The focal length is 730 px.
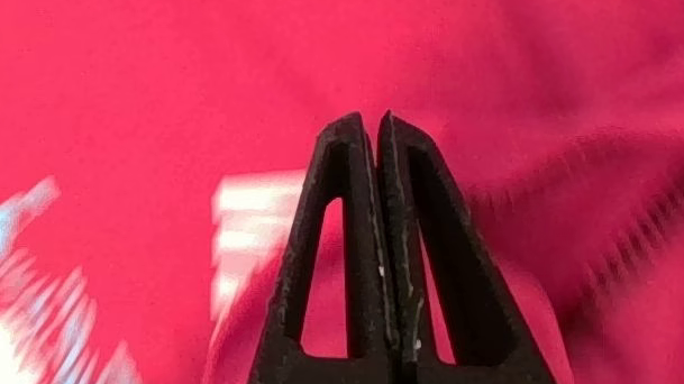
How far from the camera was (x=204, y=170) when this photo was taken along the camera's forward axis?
7.15 inches

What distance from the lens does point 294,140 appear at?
0.579ft

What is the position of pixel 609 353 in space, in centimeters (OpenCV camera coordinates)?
(5.3, 3.2, 14.7)

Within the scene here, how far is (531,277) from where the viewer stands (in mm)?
144

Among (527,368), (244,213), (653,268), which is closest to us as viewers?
(527,368)

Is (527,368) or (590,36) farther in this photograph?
(590,36)

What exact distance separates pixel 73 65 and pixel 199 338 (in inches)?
3.03

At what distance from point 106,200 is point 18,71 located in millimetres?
41

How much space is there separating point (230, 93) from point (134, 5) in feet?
0.107

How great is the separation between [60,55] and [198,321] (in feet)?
0.252

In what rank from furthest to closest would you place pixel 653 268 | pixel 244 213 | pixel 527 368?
pixel 244 213, pixel 653 268, pixel 527 368

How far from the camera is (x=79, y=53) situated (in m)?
0.181

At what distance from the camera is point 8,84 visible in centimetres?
18.5

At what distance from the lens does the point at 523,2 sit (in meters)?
0.159

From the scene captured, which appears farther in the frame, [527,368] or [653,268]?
[653,268]

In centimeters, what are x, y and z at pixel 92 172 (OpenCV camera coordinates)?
(-6.5, -0.5, 18.6)

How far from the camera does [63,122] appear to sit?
0.185 metres

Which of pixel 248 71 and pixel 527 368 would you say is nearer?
pixel 527 368

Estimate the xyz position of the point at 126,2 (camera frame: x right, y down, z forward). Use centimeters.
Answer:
(-5.4, -4.7, 17.6)

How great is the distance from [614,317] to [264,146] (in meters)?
0.087

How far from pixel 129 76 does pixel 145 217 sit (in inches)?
1.42

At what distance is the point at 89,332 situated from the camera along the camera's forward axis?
0.189 metres

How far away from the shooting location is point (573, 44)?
0.158 metres
